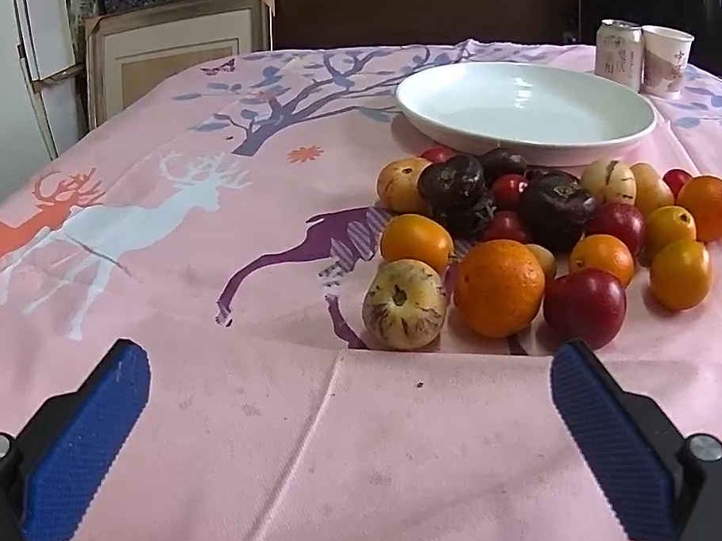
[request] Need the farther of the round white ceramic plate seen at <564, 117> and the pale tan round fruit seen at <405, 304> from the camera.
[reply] Of the round white ceramic plate seen at <564, 117> and the pale tan round fruit seen at <405, 304>, the camera is farther from the round white ceramic plate.
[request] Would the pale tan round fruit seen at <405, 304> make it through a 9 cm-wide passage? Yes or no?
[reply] Yes
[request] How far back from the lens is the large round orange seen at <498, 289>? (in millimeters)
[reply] Relative to the camera, the large round orange seen at <498, 289> sits at a depth of 209 mm.
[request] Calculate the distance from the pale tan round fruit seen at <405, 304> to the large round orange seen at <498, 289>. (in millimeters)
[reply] The 3D distance between the pale tan round fruit seen at <405, 304> and the large round orange seen at <498, 289> comes to 42 mm.
